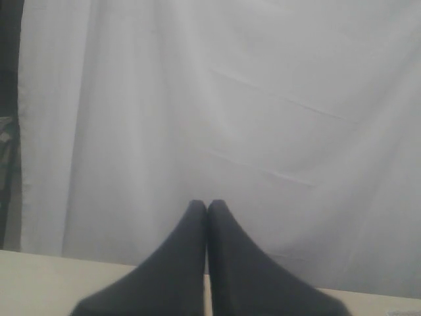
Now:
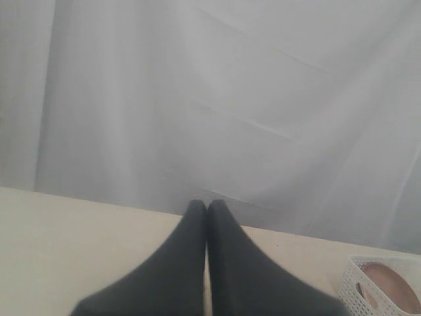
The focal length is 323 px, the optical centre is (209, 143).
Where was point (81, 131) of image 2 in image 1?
[107, 192]
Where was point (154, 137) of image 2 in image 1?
[176, 193]
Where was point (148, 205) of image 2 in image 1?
hidden
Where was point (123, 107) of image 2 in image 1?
[145, 166]
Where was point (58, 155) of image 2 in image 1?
[84, 217]
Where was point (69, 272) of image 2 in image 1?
out of view
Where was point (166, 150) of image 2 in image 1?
[188, 205]
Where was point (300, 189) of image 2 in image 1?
[329, 238]
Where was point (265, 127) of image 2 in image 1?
[285, 176]
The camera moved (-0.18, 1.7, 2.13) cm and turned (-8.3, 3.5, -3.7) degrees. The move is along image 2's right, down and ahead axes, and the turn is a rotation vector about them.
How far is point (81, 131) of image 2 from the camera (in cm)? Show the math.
In image 1: (107, 192)
Lens distortion: small
Without the rotation = (107, 192) rotated by (8.3, -3.5, 3.7) degrees = (84, 138)
Disparity in y = 138 - 131 = 7 px, too small to triangulate
Depth: about 95.8 cm
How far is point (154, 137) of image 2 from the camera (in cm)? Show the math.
In image 1: (176, 193)
Lens distortion: small
Without the rotation = (176, 193) rotated by (8.3, -3.5, 3.7) degrees = (155, 143)
Disparity in y = 143 - 137 = 6 px, too small to triangulate
Depth: about 99.4 cm
